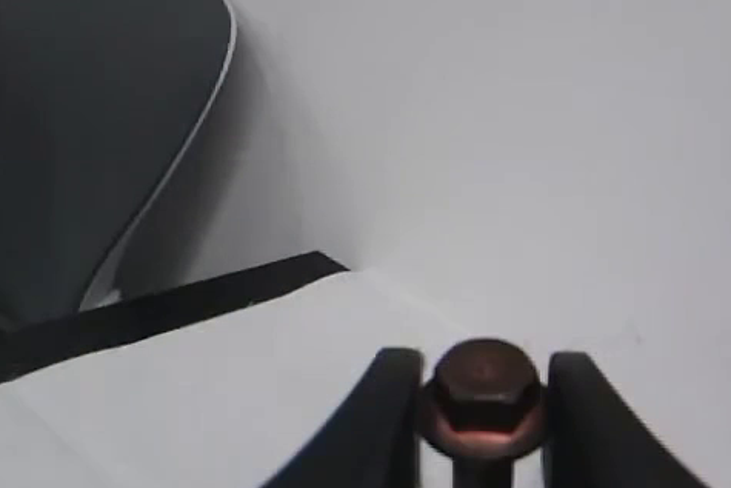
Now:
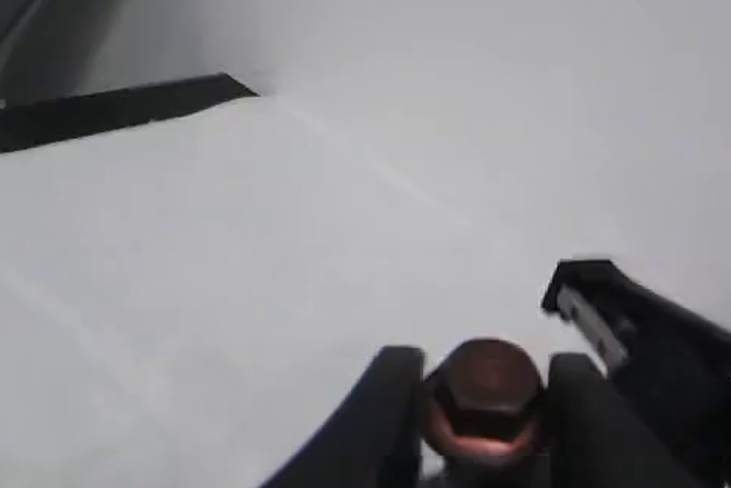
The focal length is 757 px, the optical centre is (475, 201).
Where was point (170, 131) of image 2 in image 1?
[265, 313]
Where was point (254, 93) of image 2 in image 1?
[346, 268]
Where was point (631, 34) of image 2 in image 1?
[701, 192]
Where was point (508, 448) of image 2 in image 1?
moved
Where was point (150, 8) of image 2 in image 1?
[248, 197]
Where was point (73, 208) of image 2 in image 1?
[176, 397]
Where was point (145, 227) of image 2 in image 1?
[242, 411]
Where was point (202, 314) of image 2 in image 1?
out of view
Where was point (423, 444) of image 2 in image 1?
moved
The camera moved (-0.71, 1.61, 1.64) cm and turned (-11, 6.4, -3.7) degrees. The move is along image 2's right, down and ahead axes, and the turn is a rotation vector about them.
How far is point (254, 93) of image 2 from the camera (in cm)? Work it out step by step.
Same point in image 1: (346, 268)
Lens distortion: small
Corrected for the turn = (346, 268) rotated by (11, -6.4, 3.7) degrees = (257, 110)
Disparity in y = 110 − 93 = 17 px
Pixels from centre = 110 − 201 = -91 px
Depth = (focal length × move down − pixels from centre × move ahead) ÷ disparity = (757 × 1.61 − (-91) × 1.64) ÷ 17 = (1218.77 − (-149.24)) ÷ 17 = 1368.01 ÷ 17 = 80.5 cm
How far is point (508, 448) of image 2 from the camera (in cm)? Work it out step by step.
Same point in image 1: it moved, so can't triangulate
Depth ≈ 10.6 cm
